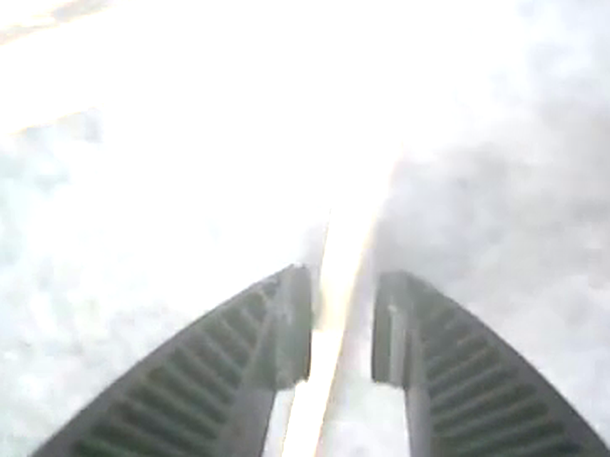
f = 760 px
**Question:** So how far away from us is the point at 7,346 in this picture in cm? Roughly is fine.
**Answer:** The depth is 14 centimetres.

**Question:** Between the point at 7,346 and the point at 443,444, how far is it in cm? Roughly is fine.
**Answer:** ~9 centimetres

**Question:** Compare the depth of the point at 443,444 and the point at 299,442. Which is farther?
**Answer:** That would be the point at 299,442.

